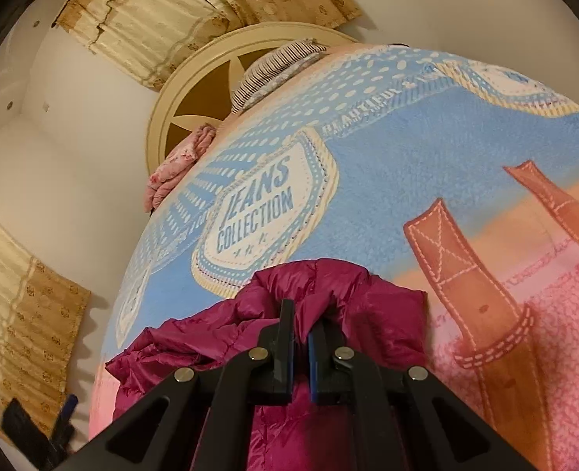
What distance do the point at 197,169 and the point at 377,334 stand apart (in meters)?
1.087

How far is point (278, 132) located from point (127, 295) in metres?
0.781

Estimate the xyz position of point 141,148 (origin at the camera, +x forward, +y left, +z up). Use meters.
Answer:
(1.601, 1.225, 0.719)

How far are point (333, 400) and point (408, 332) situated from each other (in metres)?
0.083

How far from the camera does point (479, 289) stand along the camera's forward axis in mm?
124

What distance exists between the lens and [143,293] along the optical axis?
22.78 inches

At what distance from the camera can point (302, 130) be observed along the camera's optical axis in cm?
47.8

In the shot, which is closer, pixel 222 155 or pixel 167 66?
pixel 222 155

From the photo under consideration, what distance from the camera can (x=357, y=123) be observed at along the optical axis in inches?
14.00

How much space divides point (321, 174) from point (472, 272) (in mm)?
244

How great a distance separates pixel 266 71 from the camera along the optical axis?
107.3cm

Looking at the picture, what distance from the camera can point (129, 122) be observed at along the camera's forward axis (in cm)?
143.2

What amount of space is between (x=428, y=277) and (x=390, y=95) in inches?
13.57

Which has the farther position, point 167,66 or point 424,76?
point 167,66

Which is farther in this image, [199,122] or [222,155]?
[199,122]

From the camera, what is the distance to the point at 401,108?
304 millimetres

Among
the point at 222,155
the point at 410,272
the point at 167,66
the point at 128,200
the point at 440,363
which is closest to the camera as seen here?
the point at 440,363

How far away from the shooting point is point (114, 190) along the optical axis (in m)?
1.823

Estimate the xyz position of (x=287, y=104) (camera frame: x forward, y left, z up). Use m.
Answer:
(0.712, 0.009, 0.436)

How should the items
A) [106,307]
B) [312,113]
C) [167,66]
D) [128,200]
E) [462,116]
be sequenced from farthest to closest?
1. [128,200]
2. [106,307]
3. [167,66]
4. [312,113]
5. [462,116]

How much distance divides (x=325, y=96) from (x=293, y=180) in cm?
32.6

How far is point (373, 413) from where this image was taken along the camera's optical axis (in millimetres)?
47

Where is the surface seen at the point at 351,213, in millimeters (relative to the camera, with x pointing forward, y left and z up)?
(254, -67, 24)
